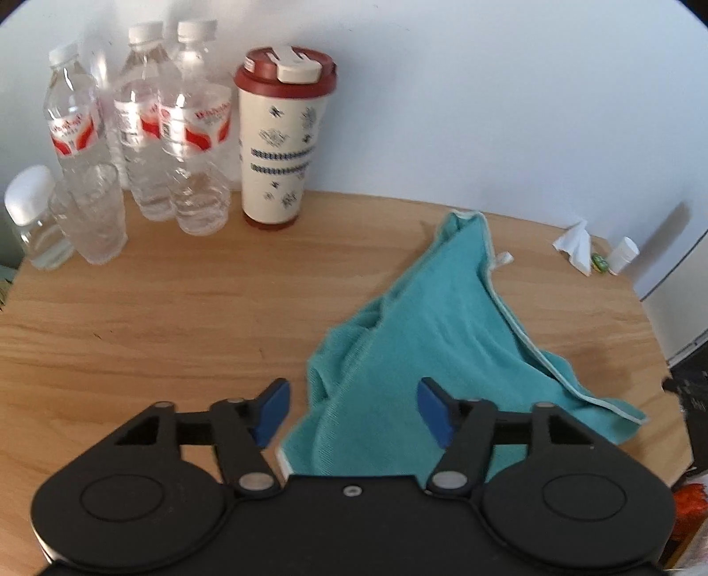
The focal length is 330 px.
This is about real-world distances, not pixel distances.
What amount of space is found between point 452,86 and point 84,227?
15.93 inches

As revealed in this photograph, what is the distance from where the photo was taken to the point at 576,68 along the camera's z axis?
25.9cm

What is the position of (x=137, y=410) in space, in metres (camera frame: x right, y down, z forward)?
(-0.169, 0.085, 0.210)

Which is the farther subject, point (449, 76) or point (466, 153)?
point (466, 153)

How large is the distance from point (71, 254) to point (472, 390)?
426mm

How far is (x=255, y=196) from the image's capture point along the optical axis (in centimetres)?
30.4

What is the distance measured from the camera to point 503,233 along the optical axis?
43.2cm

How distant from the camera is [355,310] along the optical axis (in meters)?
0.31

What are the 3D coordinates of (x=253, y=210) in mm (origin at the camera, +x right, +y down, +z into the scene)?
(-101, -93, 322)

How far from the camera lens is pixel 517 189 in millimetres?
427

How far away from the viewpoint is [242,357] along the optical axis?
10.16 inches

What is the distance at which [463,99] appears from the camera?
0.32 metres

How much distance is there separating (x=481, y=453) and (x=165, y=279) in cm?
30.3

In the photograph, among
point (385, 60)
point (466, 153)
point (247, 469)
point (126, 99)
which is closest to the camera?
point (247, 469)

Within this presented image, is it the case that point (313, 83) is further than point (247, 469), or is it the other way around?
point (313, 83)

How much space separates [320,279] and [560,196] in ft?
1.36

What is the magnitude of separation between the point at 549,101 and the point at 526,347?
313 millimetres

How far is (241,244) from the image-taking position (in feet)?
1.06

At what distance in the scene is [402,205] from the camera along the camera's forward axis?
41.5 cm

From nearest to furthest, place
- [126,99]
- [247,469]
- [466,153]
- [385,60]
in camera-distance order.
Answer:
[247,469] → [126,99] → [385,60] → [466,153]

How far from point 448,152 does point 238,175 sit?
0.842ft

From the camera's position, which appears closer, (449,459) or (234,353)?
(449,459)

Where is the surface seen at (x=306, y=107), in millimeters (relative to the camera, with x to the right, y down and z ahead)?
(-36, -152, 227)
